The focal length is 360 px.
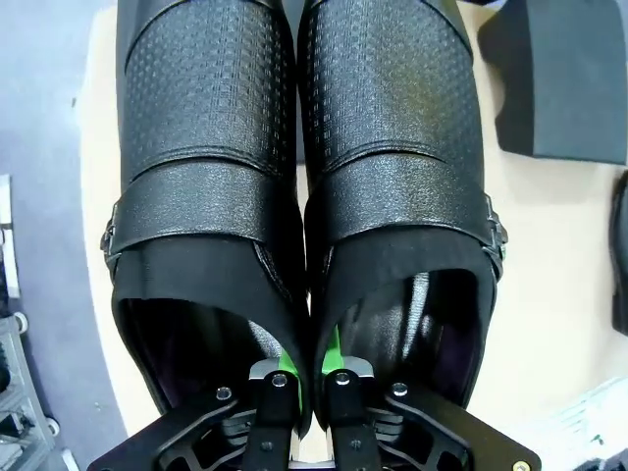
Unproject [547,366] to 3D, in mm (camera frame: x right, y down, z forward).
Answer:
(341, 183, 419)

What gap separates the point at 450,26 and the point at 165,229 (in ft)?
0.421

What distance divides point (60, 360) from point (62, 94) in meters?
1.095

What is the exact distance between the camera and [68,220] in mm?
1149

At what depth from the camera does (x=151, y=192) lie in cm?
10.1

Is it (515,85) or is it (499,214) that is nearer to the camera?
(515,85)

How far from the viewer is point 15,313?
3.616ft

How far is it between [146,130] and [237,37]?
0.046 meters

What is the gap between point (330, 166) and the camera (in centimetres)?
11.7

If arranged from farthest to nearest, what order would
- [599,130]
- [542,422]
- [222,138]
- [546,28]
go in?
[542,422] → [599,130] → [546,28] → [222,138]

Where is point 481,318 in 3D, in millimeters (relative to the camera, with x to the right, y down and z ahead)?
(57, 26, 109)

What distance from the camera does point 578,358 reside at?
1.407 ft

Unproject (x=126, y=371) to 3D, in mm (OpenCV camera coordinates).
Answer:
(-209, 146, 343)

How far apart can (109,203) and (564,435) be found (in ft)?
3.281

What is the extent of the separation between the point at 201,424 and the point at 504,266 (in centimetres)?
40.8

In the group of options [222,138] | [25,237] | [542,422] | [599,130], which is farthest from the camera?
[25,237]

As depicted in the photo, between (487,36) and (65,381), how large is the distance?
68.59 inches

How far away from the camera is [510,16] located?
0.986 feet

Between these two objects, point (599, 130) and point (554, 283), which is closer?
point (599, 130)

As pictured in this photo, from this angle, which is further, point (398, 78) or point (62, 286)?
point (62, 286)

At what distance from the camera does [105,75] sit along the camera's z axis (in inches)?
12.50

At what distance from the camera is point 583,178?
0.410 metres

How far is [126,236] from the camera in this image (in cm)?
9.9
